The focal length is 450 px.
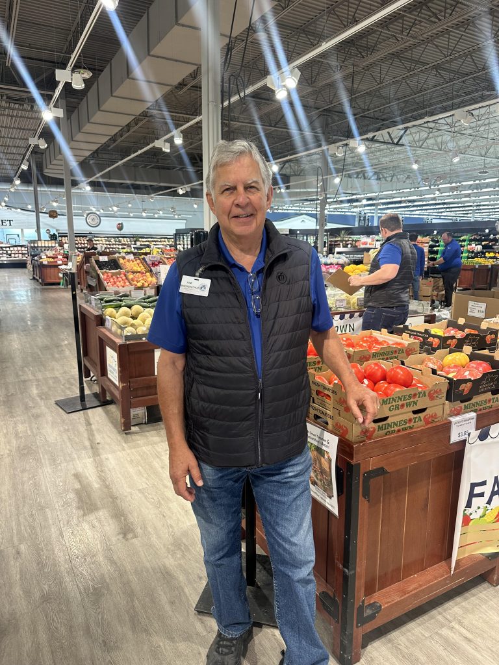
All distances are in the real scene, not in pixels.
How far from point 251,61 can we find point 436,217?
33.0 m

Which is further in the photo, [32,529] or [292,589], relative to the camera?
[32,529]

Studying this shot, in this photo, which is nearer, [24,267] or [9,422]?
[9,422]

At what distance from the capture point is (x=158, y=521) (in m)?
2.65

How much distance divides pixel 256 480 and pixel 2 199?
3309cm

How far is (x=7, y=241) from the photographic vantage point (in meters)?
31.3

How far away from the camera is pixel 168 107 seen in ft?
42.0

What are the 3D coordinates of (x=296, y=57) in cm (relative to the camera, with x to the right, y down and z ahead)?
(99, -576, 945)

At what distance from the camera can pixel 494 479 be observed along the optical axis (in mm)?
1953

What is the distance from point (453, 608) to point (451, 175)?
75.7 ft

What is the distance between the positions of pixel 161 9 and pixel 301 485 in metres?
7.01

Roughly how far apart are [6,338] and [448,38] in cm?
999

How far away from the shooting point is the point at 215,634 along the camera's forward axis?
1881 millimetres

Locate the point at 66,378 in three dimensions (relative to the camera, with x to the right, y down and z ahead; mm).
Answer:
(-2206, 560, 5449)

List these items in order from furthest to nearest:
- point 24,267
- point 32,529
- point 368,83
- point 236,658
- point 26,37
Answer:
point 24,267 → point 368,83 → point 26,37 → point 32,529 → point 236,658

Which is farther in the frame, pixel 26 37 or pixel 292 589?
pixel 26 37

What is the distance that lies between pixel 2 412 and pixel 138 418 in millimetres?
1439

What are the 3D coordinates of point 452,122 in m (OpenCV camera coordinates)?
(6.37, -6.59, 14.16)

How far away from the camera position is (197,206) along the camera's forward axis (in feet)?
109

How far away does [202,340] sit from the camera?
1363 mm

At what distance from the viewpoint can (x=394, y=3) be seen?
560cm

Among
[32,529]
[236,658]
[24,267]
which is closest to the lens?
[236,658]

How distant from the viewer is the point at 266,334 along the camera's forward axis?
4.43ft
